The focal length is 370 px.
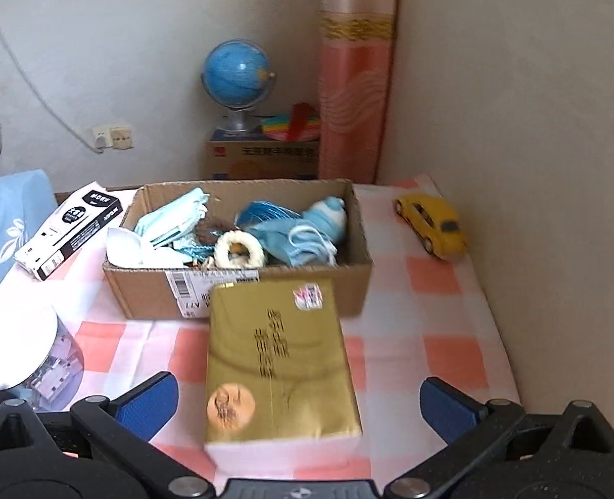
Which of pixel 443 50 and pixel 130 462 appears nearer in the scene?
pixel 130 462

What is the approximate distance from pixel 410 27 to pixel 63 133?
1293mm

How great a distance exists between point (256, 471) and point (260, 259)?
0.569 feet

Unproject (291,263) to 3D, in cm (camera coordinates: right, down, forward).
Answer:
(-1.2, 1.1, 29.6)

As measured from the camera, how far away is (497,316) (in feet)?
1.126

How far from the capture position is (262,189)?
39.5 cm

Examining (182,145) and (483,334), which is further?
(182,145)

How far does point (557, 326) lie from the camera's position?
245mm

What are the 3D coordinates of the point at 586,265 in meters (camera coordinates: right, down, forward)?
(0.201, 0.006, 0.217)

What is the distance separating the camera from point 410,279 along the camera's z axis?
1.253 ft

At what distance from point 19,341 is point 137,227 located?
159mm

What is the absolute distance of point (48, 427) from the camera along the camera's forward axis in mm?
69

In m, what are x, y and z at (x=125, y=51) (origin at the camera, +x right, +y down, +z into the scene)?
(-0.609, -0.695, 1.057)

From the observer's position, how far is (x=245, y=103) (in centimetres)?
105.6

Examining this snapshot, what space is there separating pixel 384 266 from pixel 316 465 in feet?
0.750

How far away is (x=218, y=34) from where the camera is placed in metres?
1.058

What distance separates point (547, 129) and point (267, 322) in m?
0.281

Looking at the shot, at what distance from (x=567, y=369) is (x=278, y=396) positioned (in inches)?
8.48

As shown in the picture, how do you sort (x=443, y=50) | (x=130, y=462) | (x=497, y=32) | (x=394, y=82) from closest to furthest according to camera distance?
(x=130, y=462) < (x=497, y=32) < (x=443, y=50) < (x=394, y=82)

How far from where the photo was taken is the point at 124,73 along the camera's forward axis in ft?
3.631

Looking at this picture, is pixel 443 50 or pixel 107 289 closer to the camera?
pixel 107 289

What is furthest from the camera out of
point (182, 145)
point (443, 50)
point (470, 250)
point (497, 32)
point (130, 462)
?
point (182, 145)

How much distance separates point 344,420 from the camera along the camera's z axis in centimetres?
20.6
